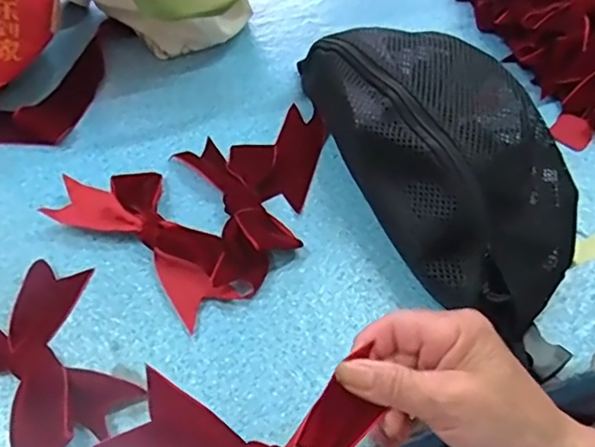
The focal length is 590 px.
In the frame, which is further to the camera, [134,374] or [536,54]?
[536,54]

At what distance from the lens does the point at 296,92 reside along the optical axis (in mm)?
532

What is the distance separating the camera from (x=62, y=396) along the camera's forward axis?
0.355m

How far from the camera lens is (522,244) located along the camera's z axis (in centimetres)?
38.7

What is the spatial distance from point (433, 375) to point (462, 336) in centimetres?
2.5

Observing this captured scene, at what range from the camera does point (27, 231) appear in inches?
17.24

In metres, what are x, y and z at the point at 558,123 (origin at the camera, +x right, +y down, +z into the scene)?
(0.231, -0.088, 0.518)

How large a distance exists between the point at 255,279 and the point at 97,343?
0.373ft

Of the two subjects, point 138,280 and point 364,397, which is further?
point 138,280

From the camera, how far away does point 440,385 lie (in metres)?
0.292

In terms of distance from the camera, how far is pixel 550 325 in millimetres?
400

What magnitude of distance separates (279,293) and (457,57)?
230 mm

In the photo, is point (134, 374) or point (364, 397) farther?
point (134, 374)

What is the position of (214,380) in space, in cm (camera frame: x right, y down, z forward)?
(-5.3, 10.1, 37.5)

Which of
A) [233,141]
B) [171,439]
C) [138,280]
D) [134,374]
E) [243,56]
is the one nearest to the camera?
[171,439]

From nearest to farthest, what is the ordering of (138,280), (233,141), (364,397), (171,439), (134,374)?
(171,439)
(364,397)
(134,374)
(138,280)
(233,141)

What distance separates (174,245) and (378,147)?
0.161m

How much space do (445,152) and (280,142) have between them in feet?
0.513

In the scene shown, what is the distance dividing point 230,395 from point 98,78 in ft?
1.067

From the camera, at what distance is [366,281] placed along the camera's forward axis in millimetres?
421

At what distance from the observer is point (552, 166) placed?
16.23 inches

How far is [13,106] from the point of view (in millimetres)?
507

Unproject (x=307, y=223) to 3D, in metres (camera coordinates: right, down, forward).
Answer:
(0.008, 0.000, 0.449)
